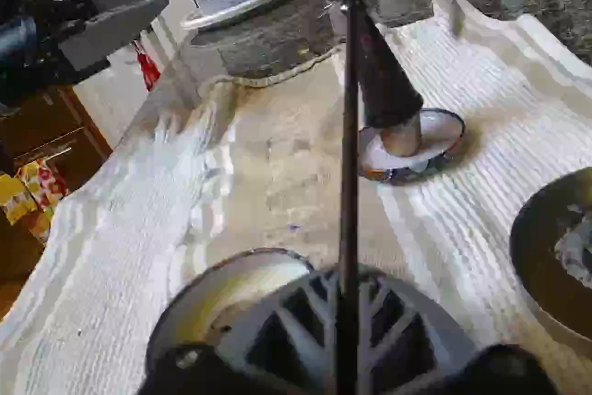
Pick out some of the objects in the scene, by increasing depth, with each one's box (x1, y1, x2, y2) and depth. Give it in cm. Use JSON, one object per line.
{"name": "round metal pan", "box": [146, 248, 314, 370], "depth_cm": 14.9}
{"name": "white plate", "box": [361, 108, 465, 171], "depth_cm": 22.4}

